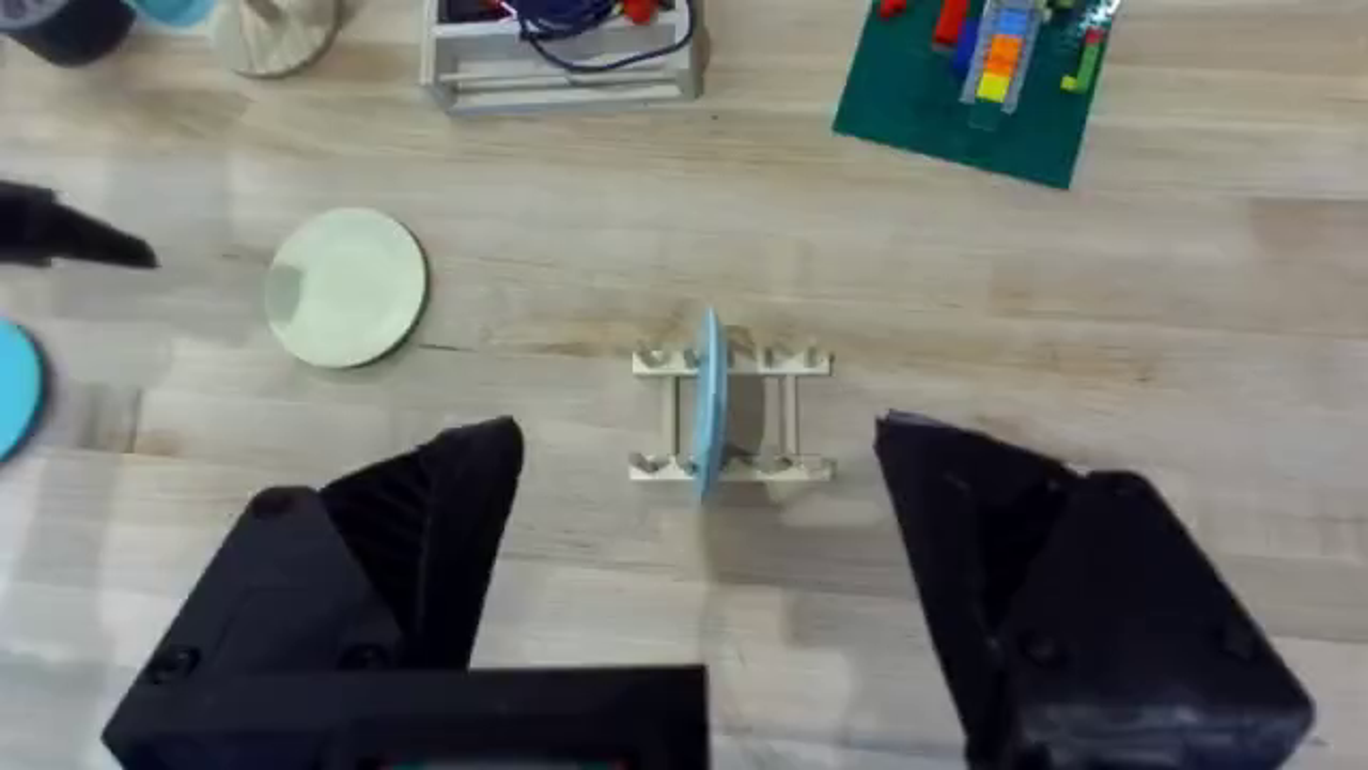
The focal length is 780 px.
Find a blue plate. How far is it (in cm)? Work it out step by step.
Location: (22, 364)
Opposite edges: (21, 330), (21, 443)
Span in the image = 443 − 330 = 113 px
True span ≈ 8.2 cm
Distance from the camera = focal length × true span ÷ span in the image = 780 × 8.2 ÷ 113 = 56.6 cm
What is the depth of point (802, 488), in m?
0.496
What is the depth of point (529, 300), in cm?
53.6
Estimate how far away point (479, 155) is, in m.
0.560
